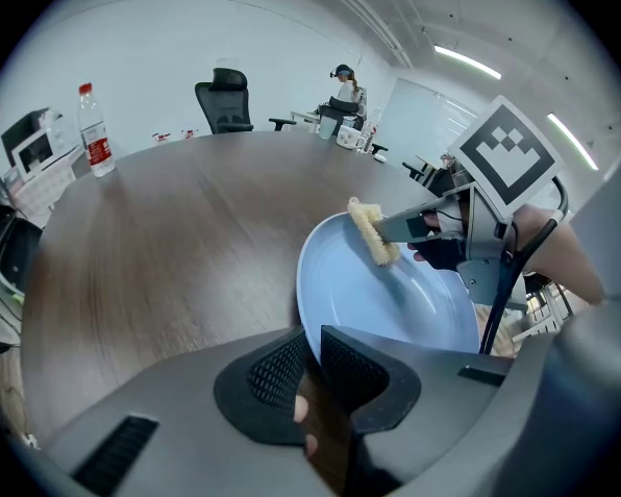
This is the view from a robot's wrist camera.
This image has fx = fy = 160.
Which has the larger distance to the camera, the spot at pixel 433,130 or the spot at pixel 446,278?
spot at pixel 433,130
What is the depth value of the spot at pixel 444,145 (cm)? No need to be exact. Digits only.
287
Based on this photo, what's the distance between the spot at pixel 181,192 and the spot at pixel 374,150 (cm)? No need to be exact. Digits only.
198
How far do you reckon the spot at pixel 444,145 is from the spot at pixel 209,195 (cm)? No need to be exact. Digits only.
511
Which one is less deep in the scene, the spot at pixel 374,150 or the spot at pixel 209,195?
spot at pixel 209,195
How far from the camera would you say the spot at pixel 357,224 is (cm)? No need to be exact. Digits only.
19
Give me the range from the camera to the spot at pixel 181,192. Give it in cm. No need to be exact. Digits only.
21
